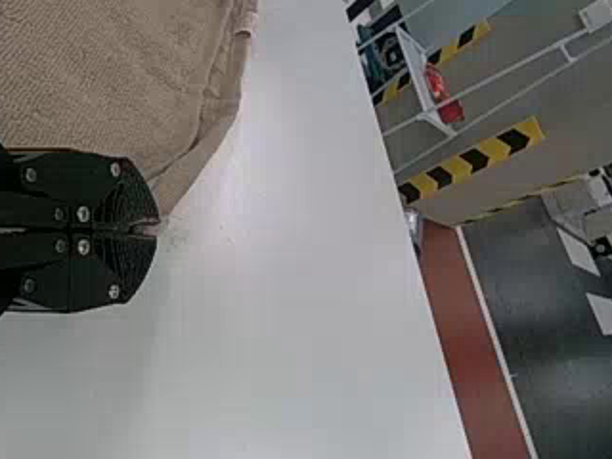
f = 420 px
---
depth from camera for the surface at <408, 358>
I'd estimate 0.38 m.

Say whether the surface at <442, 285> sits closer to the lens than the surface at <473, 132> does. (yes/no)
No.

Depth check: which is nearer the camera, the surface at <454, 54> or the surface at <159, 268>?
the surface at <159, 268>

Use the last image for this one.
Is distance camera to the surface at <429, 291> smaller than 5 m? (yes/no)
Yes.

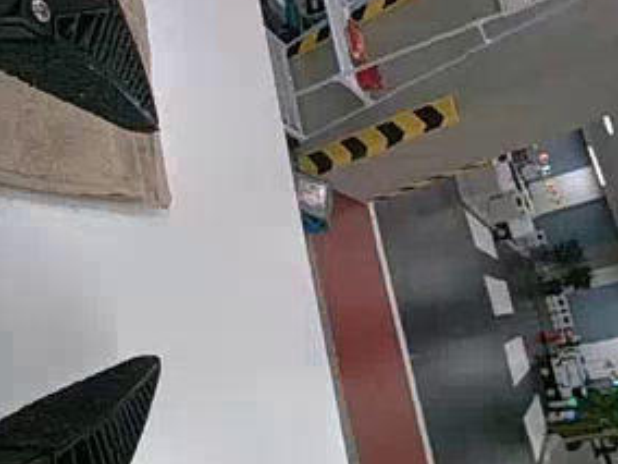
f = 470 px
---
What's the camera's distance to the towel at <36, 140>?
Roughly 0.27 m from the viewpoint.

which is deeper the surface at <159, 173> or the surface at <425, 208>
The surface at <425, 208>, it's more distant.

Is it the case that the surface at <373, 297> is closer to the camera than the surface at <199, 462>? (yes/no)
No.

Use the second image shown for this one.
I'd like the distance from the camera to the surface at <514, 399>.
Roughly 5.71 m.

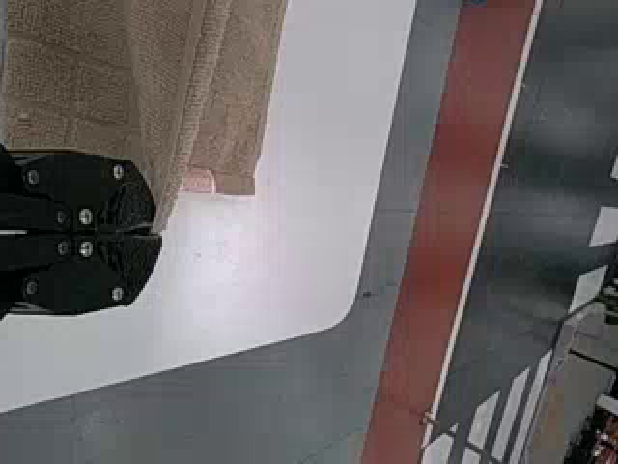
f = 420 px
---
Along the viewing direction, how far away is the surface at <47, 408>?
It's 1.06 m away.

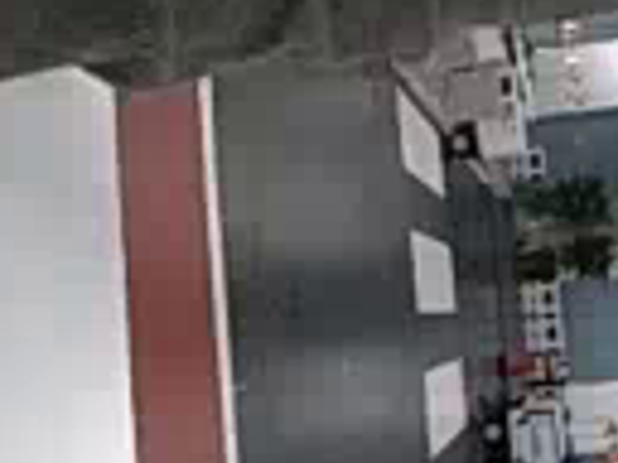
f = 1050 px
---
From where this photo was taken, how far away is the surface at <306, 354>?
The surface at <306, 354> sits about 4.10 m away.

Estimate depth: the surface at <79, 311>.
I'd say 0.57 m.

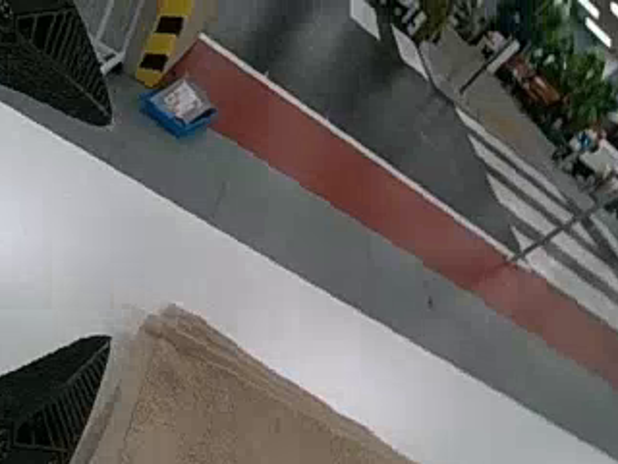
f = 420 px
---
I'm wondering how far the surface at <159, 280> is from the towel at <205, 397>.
roughly 0.10 m

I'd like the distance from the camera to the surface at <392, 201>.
The depth is 2.80 m.

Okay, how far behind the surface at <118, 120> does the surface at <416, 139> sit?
Close to 2.40 m.

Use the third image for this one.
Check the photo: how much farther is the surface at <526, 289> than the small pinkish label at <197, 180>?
Around 3.67 m deeper.

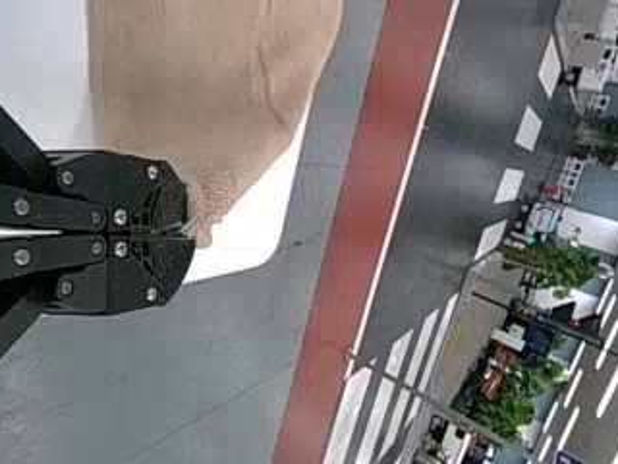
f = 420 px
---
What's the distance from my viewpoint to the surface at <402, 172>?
Its depth is about 2.96 m.

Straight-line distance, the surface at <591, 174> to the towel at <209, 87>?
Roughly 15.49 m.

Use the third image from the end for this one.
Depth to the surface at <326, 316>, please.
Around 4.52 m.

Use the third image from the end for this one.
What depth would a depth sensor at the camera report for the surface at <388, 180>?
That's 6.33 m.

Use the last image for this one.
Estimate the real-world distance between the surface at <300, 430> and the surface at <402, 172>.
About 2.00 m.

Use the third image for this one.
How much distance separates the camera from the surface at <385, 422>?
Looks like 2.54 m.

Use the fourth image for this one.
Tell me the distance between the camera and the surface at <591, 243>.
The surface at <591, 243> sits about 9.86 m away.

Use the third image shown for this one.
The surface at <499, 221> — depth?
Maybe 3.04 m.

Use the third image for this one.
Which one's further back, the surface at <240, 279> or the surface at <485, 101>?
The surface at <485, 101>, by depth.

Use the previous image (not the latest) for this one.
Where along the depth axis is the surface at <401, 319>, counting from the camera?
Roughly 1.99 m from the viewpoint.

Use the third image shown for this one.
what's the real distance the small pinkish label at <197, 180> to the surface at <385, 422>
~2.59 m

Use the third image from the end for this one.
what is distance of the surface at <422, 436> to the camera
I'd estimate 6.55 m.

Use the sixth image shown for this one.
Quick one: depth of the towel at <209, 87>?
About 0.42 m from the camera.

